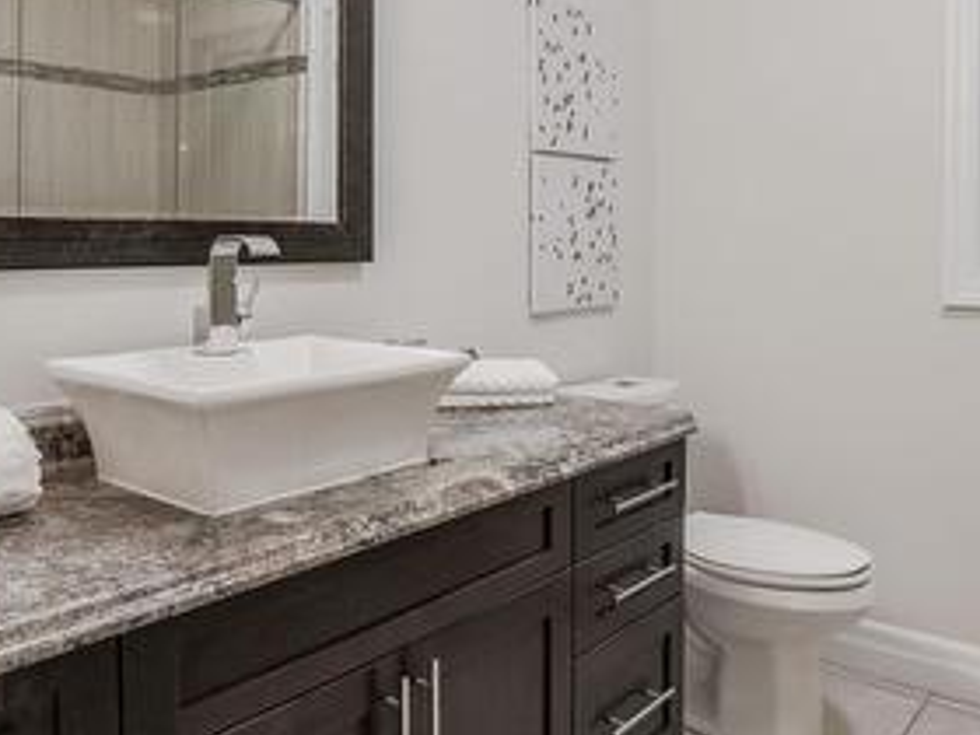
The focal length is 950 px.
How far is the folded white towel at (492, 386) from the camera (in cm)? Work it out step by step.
Endpoints: (449, 386), (560, 383)
Physical span ≈ 22.5 cm
Apparent span = √((560 - 449)² + (386 - 383)²) = 111 px
Depth = focal length · physical span / apparent span = 950 · 22.5 / 111 = 192.6 cm
